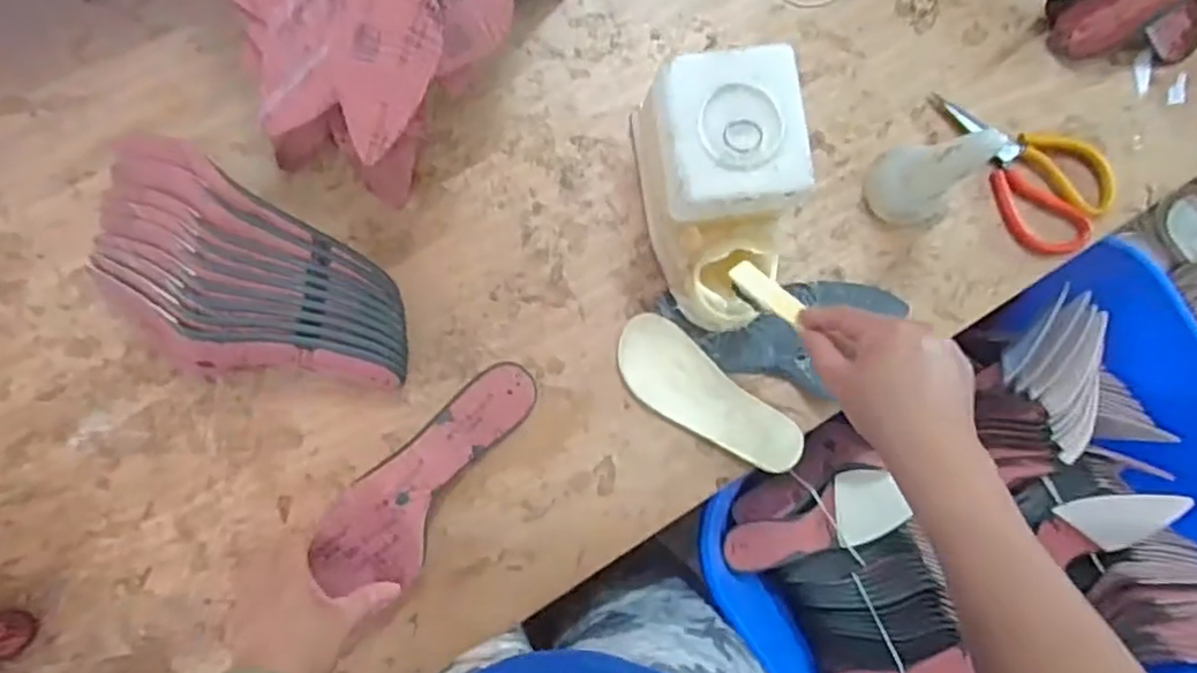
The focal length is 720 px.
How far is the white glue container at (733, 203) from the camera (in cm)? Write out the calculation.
Edges: (703, 52), (746, 326)
Real size ≈ 22.4 cm
Size in pixels = sqrt((746 - 703)^2 + (326 - 52)^2) = 277 px
Depth = focal length * real size / size in pixels = 720 * 22.4 / 277 = 58.2 cm
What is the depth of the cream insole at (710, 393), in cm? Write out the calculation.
Edges: (623, 327), (792, 468)
Real size ≈ 19.1 cm
Size in pixels = sqrt((792 - 623)^2 + (468 - 327)^2) = 220 px
Depth = focal length * real size / size in pixels = 720 * 19.1 / 220 = 62.5 cm
